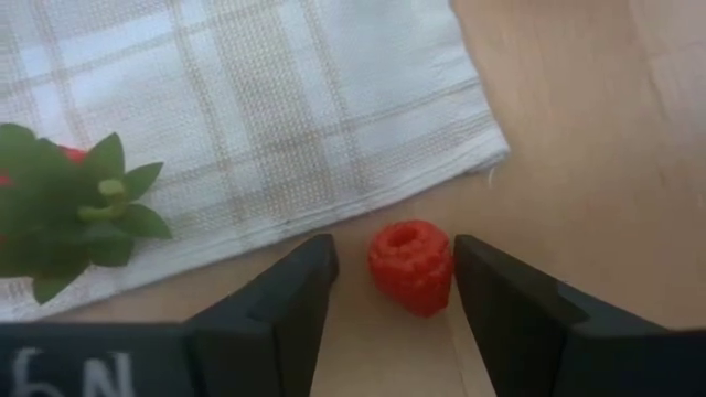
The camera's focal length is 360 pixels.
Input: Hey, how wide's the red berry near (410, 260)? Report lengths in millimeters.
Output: 23mm
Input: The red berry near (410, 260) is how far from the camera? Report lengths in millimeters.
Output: 95mm
